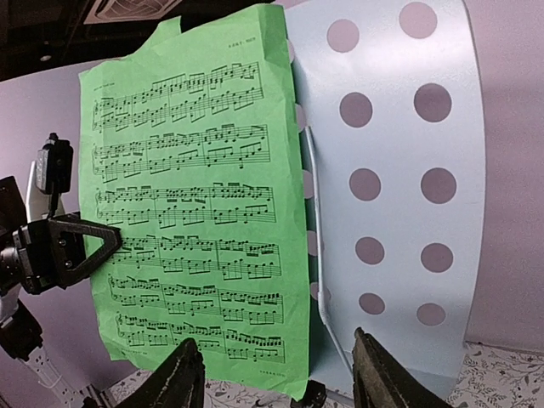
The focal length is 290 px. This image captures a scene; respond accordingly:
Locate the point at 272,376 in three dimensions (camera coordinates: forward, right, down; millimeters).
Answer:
(209, -1, 142)

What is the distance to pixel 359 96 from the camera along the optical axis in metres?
0.152

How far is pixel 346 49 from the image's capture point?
14.7 centimetres

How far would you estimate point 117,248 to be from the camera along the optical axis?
21.9 centimetres

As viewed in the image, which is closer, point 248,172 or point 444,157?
point 444,157

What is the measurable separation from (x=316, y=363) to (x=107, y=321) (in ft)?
0.647

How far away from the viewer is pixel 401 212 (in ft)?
0.505

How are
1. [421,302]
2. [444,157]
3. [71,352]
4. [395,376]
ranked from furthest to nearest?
[71,352] > [421,302] > [444,157] > [395,376]

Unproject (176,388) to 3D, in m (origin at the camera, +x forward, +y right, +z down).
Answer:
(0.068, -0.028, 0.053)

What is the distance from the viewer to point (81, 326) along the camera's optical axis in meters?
0.679

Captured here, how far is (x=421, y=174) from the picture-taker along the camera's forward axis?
0.142m

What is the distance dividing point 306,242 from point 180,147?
0.370 feet

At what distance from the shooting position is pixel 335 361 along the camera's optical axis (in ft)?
0.690

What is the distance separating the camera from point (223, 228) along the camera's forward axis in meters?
0.204

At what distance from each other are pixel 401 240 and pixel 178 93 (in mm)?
179

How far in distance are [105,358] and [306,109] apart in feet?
3.174

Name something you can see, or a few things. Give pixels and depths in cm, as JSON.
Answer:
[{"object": "stand", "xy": [399, 170], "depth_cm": 14.9}, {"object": "page", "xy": [195, 212], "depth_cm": 20.7}]

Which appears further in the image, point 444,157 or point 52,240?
point 52,240
